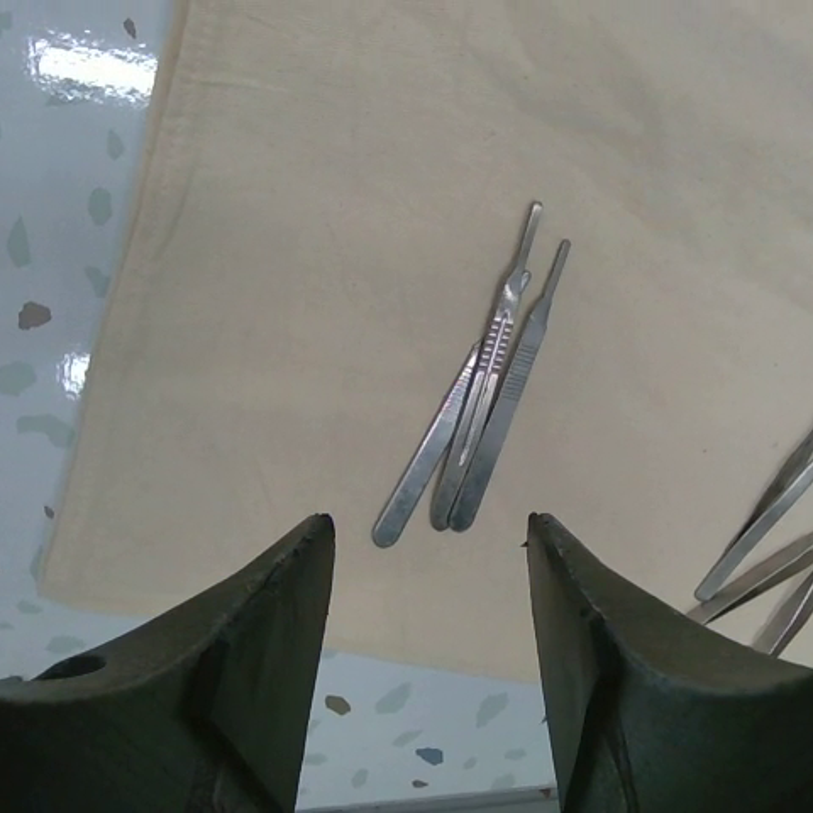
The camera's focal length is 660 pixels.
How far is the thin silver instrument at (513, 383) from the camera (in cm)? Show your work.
True size ~ 12.6 cm
Opposite edges: (456, 531), (569, 242)
Size in pixels = sqrt((569 - 456)**2 + (531 - 242)**2) = 310 px
Depth = focal length * true size / size in pixels = 660 * 12.6 / 310 = 26.8 cm
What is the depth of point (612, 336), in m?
0.269
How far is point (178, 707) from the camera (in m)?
0.063
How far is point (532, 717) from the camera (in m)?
0.327
